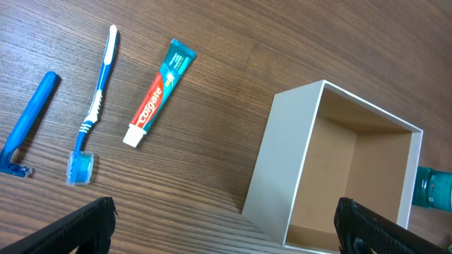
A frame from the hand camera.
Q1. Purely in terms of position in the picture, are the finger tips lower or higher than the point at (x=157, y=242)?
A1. higher

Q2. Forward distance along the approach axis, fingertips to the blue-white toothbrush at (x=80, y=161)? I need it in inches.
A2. 5.2 inches

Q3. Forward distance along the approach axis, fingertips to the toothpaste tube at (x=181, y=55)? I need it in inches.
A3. 9.2 inches

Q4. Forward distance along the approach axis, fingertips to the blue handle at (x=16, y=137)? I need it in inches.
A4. 5.0 inches

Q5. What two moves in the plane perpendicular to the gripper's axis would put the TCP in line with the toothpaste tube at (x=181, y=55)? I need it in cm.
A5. 5.8 centimetres to the left, 2.6 centimetres up

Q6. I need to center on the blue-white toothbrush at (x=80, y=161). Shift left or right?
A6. left

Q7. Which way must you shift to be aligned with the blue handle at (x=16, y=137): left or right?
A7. left

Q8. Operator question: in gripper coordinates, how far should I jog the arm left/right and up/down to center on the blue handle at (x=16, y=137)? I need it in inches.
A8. 8.2 inches to the left, 1.4 inches down

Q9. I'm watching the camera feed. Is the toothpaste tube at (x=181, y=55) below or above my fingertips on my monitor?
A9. above

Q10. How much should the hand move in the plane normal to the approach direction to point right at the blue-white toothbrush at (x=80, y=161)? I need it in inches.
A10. 6.2 inches to the left, 2.7 inches down

